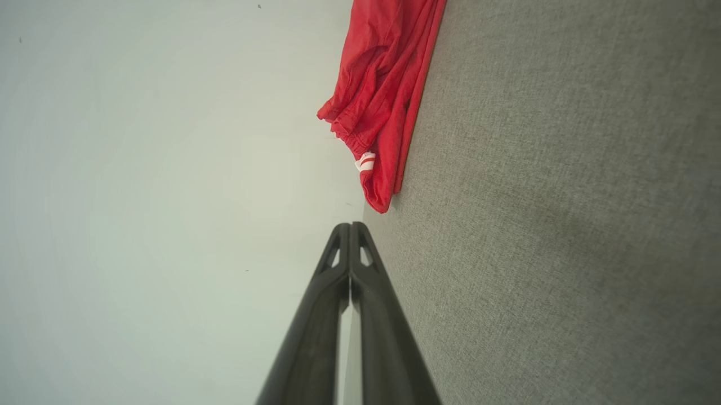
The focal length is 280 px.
distant one of the spot at pixel [160, 114], the spot at pixel [317, 208] ... the spot at pixel [317, 208]
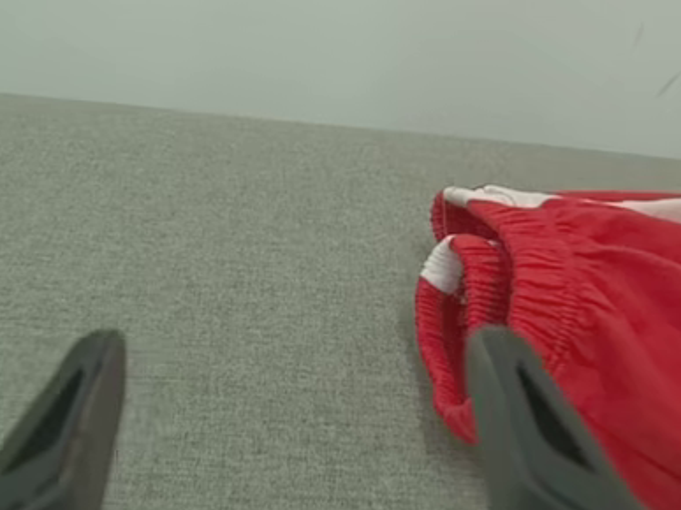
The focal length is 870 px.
distant one of the spot at pixel [78, 421], the spot at pixel [178, 473] ... the spot at pixel [178, 473]
